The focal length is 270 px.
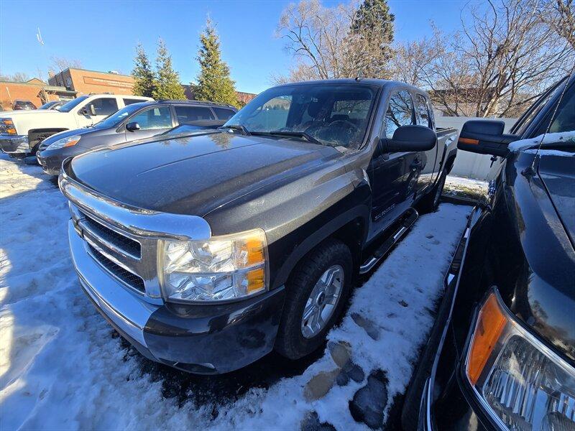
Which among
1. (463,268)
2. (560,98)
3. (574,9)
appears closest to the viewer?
(463,268)

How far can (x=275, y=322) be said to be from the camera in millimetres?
1463

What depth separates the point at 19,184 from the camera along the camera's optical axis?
19.4ft

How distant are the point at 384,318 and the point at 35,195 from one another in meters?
6.39

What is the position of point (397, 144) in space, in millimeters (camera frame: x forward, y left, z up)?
(2242, -910, 584)

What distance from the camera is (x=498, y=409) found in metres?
0.74

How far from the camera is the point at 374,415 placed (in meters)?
1.66

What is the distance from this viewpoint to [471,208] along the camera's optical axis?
18.0ft

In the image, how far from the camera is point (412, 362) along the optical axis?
1995 millimetres

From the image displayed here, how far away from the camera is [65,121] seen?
8.01 metres

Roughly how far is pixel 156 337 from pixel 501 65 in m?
14.6

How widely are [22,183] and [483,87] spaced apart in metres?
15.7

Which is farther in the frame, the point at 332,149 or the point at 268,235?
the point at 332,149

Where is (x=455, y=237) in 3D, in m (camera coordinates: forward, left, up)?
(4.04, -2.49, -0.33)

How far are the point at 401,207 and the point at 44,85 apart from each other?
215 ft

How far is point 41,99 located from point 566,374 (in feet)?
175

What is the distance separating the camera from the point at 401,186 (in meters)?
2.85

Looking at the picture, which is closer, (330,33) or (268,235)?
(268,235)

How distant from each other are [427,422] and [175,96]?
26.8m

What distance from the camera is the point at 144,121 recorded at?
245 inches

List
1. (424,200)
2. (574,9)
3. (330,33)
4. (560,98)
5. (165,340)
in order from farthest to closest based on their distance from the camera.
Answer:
(330,33)
(574,9)
(424,200)
(560,98)
(165,340)

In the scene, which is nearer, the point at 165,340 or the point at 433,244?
the point at 165,340

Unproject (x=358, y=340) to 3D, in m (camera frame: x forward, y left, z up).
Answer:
(2.14, -0.56, -0.98)
